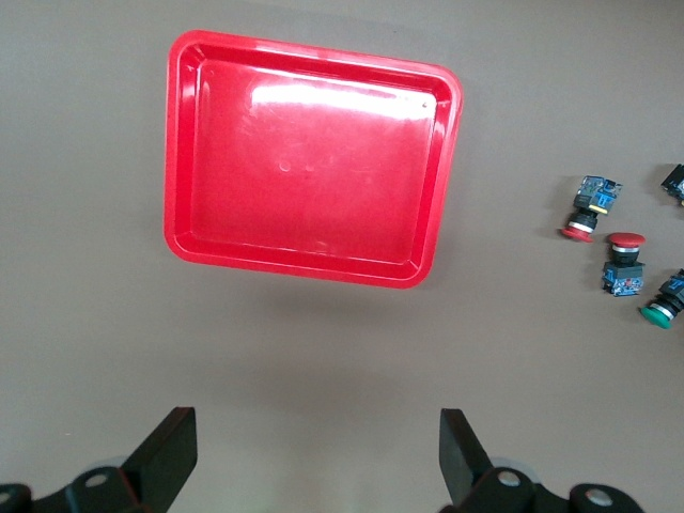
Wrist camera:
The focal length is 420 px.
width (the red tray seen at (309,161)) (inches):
13.0
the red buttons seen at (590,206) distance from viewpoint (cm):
49.7
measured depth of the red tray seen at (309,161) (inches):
20.0
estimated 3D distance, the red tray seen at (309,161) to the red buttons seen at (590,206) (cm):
34.5
